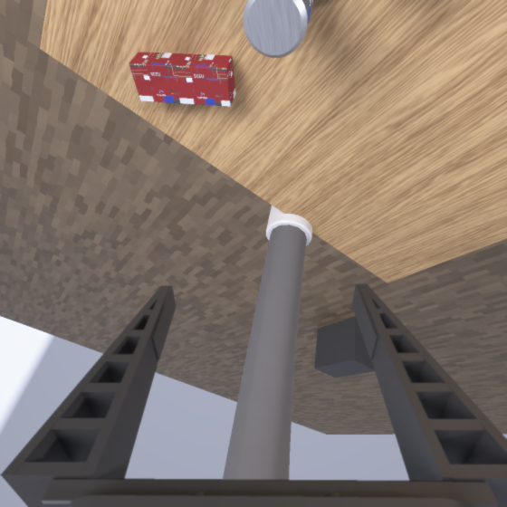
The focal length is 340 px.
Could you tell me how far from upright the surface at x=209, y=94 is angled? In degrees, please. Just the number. 90
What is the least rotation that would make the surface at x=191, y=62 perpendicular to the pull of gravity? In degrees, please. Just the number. 89
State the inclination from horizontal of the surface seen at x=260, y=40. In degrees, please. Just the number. 0
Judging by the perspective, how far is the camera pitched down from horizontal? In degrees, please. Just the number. 35
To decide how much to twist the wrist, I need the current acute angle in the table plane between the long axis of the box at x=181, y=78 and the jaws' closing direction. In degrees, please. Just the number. 1
